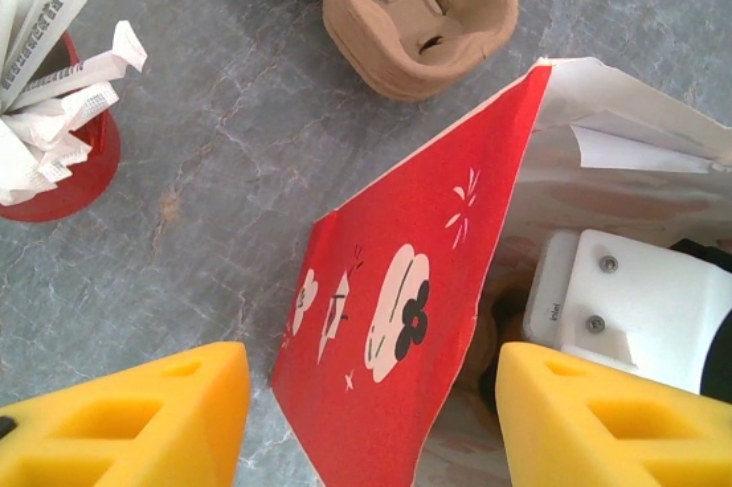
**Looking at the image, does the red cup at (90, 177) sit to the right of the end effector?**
no

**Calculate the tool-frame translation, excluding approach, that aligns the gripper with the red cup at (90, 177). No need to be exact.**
left: 16 centimeters and down: 6 centimeters

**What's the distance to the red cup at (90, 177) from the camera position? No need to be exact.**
30 centimeters

